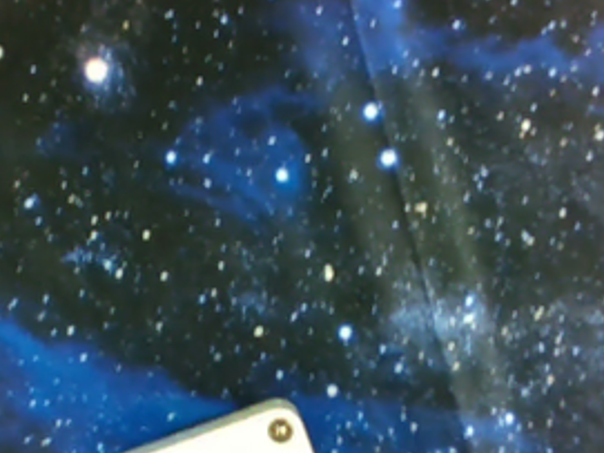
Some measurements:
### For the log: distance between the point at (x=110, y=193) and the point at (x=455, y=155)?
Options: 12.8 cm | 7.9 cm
12.8 cm

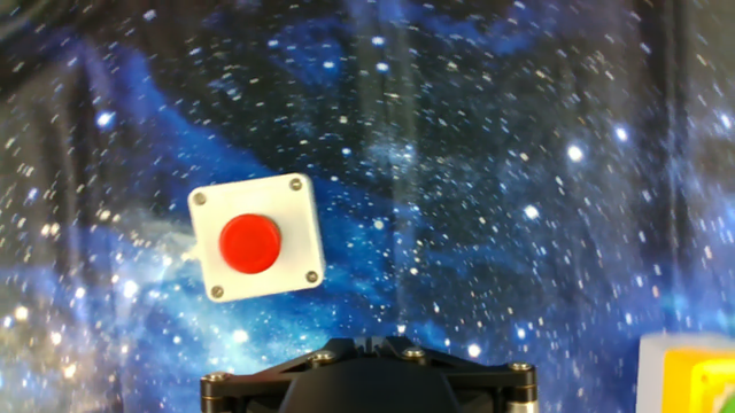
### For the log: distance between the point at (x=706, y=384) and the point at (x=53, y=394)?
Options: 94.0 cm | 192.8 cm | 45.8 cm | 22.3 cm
45.8 cm

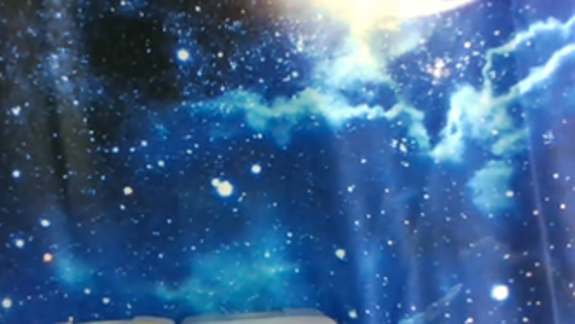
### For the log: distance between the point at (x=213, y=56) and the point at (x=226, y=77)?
1.2 cm

